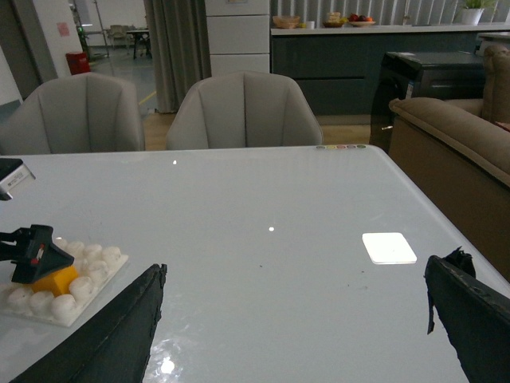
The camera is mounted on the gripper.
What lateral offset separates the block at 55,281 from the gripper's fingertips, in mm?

256 mm to the left, roughly.

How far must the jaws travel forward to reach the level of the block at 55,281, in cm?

Still 20.7 cm.

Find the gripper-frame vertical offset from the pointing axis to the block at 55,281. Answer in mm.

The gripper should go 217 mm down.

